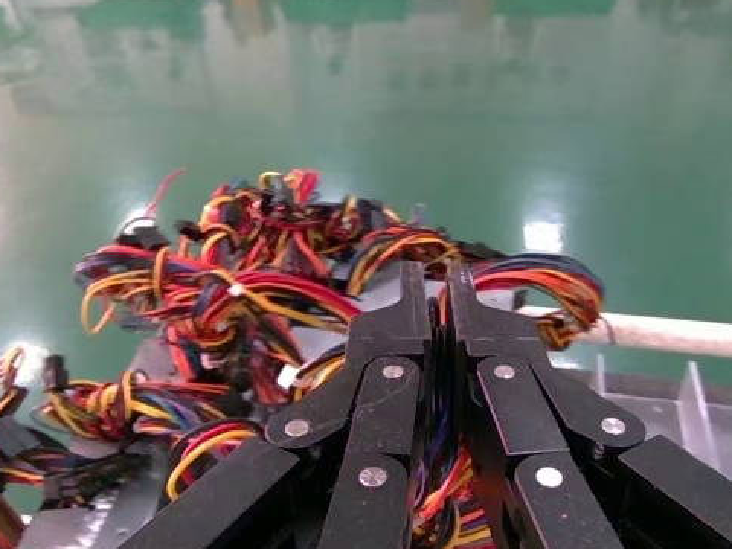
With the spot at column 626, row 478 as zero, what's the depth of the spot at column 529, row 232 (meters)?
2.03
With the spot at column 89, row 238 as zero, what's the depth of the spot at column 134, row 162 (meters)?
0.40
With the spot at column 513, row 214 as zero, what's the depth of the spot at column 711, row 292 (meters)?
-0.36
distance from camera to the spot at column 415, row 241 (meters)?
0.48
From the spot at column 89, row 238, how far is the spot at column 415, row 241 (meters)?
1.98
